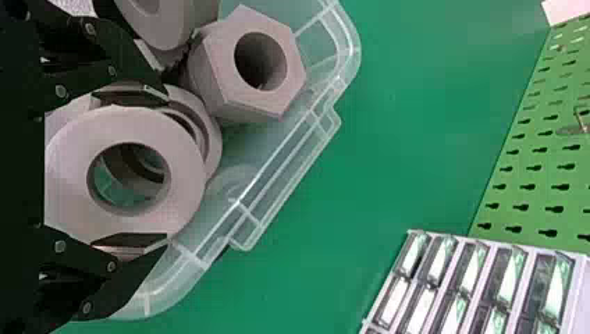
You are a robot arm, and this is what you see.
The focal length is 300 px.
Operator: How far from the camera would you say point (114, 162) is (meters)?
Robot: 0.236
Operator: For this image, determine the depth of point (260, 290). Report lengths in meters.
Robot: 0.359
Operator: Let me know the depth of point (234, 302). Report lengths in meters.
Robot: 0.341
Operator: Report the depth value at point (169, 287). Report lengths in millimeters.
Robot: 177
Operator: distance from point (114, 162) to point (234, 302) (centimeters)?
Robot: 20.3
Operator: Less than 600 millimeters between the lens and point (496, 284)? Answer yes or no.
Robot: Yes
